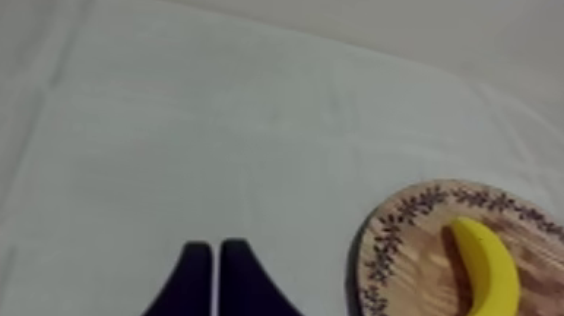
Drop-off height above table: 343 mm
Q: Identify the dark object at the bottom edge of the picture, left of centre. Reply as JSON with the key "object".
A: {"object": "gripper fingers"}
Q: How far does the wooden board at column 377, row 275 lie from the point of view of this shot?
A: 40.5 centimetres
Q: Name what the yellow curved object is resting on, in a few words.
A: On the round, patterned wooden board.
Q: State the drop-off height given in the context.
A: The drop-off height is 343 mm above the table.
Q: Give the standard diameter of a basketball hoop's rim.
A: A standard basketball rim is 18 inches (about 46 cm) in diameter.
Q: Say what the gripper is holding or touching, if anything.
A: The gripper does not appear to be holding anything.
